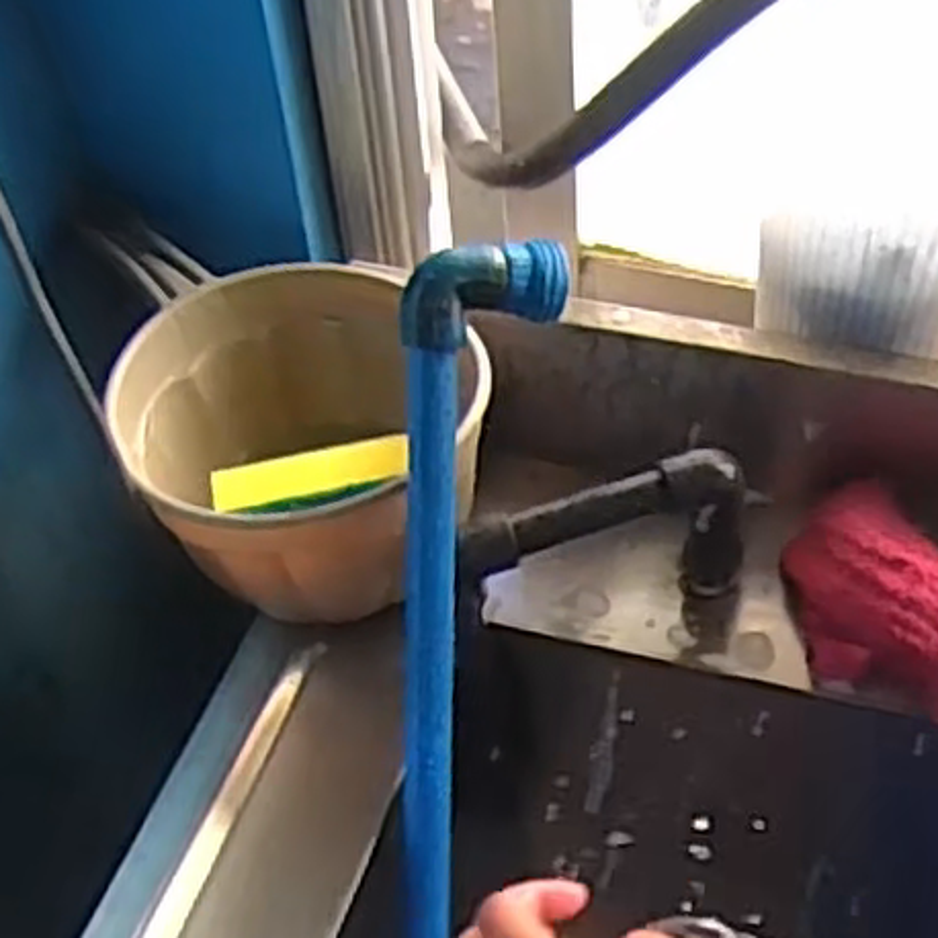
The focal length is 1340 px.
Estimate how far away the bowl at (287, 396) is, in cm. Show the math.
Edges: (102, 401), (490, 401)
Physical span ≈ 19.1 cm
Apparent span = 490 - 102 = 388 px
Depth = focal length * physical span / apparent span = 1340 * 19.1 / 388 = 66.0 cm
